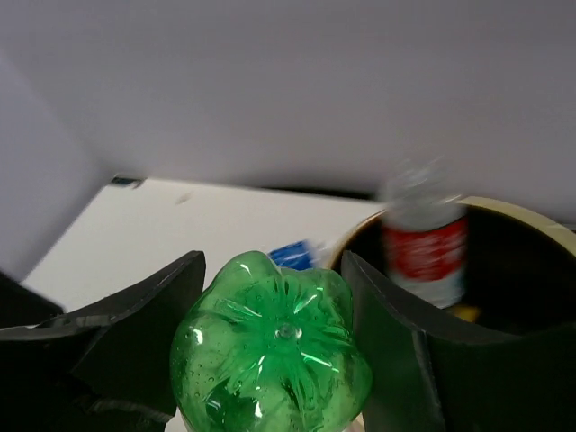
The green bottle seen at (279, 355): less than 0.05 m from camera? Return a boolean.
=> false
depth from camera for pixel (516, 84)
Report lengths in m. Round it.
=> 0.44 m
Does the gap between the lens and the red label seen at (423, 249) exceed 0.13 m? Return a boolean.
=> true
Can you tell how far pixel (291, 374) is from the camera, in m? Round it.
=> 0.09 m
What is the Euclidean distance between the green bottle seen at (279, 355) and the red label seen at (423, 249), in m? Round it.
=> 0.22 m
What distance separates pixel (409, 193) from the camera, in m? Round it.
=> 0.28 m
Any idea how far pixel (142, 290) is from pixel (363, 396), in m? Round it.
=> 0.07 m
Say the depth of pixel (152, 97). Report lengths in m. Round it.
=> 0.69 m
